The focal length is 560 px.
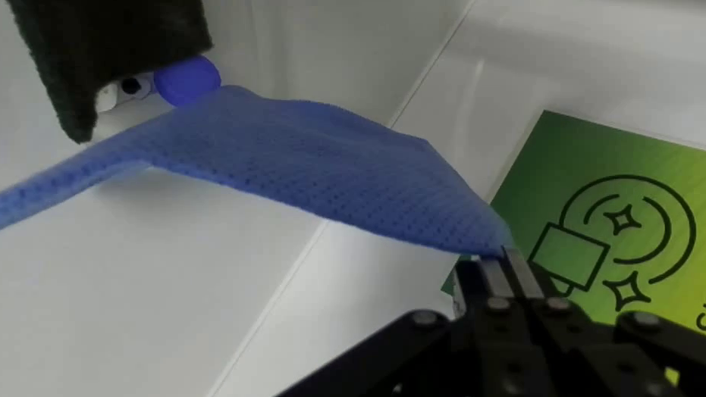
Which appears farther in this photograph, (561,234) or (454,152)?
(454,152)

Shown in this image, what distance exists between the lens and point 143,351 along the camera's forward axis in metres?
0.44

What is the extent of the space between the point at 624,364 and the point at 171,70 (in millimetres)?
323

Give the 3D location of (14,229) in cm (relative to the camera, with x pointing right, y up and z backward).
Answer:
(-19.5, -1.9, -34.3)

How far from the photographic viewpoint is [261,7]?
16.60 inches

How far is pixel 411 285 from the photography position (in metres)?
0.49

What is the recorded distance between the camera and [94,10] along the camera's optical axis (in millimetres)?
305

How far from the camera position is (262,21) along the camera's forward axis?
0.43m

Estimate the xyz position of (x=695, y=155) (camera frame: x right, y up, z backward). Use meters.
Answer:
(0.280, 0.035, -0.433)

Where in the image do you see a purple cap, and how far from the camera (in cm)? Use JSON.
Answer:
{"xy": [186, 80], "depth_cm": 36.2}

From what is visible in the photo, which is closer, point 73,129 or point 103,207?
point 73,129

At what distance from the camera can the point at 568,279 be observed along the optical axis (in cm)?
42.7

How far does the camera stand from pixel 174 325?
1.500 feet

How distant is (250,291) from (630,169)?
0.35 m

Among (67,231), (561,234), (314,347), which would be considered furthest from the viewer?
(314,347)

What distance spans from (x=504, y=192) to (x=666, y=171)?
134mm

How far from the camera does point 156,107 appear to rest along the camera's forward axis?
379 mm

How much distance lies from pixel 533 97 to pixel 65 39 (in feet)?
1.31
